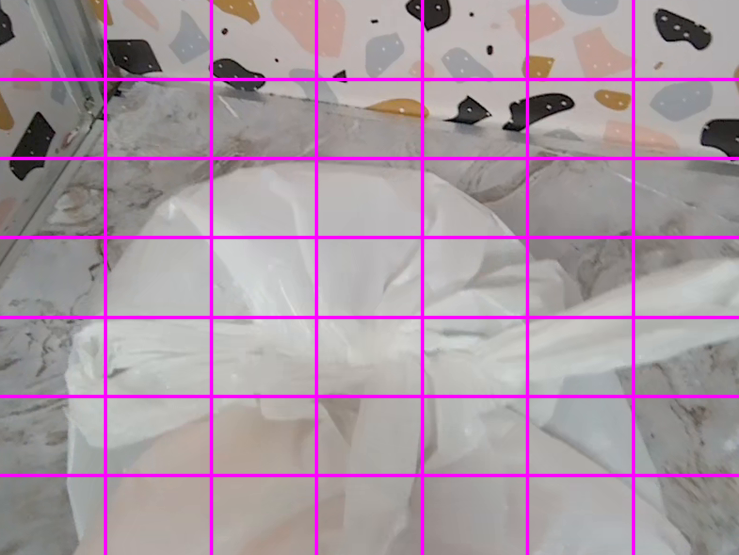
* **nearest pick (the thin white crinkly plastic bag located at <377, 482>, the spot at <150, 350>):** The thin white crinkly plastic bag located at <377, 482>
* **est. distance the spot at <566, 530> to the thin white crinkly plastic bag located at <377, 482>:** 2.9 in
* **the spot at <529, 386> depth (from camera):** 10.4 in
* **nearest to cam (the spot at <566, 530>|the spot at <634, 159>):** The spot at <566, 530>
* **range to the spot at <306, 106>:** 20.4 in
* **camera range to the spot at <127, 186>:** 18.0 in
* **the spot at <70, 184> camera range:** 18.1 in
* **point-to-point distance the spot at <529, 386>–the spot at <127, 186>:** 12.9 in
